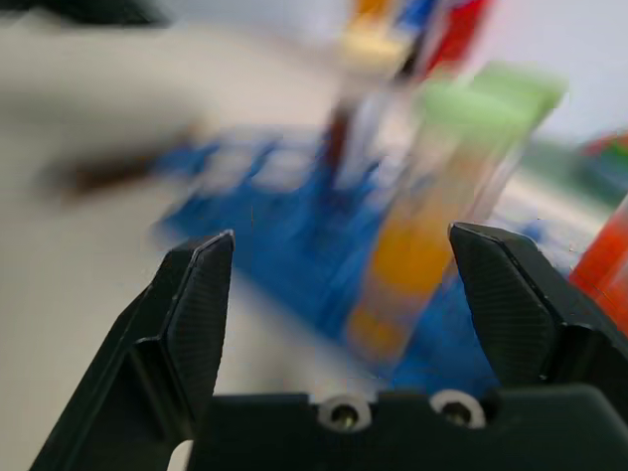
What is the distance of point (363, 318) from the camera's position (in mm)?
155

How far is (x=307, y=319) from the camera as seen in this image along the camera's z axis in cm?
16.8

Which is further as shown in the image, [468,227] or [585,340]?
[468,227]

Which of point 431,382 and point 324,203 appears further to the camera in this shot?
point 324,203

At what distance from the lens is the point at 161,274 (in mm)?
74

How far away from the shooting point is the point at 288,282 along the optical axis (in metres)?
0.169

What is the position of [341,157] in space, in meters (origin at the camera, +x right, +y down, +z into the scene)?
(0.014, -0.040, 0.204)

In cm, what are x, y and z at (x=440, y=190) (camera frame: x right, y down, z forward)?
(3.8, -1.4, 11.9)

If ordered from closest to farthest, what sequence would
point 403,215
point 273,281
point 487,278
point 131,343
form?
point 131,343, point 487,278, point 403,215, point 273,281

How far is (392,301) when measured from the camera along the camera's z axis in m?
0.145

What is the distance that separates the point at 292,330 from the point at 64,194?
0.156 m

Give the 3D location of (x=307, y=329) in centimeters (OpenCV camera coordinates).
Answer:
(-0.3, 4.0, 16.9)

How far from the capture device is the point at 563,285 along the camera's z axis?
69 millimetres

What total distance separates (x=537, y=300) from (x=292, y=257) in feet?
0.381

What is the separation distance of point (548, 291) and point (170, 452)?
71mm

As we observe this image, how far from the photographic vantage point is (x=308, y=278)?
0.166 metres

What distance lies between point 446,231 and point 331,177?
9.8cm

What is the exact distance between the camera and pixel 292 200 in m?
0.210

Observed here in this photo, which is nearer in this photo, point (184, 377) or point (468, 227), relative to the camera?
point (184, 377)

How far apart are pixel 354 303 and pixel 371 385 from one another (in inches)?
1.36

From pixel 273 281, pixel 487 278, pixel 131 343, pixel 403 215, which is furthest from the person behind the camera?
pixel 273 281

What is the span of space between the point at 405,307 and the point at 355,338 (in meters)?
0.028

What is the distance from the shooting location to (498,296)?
0.080 m
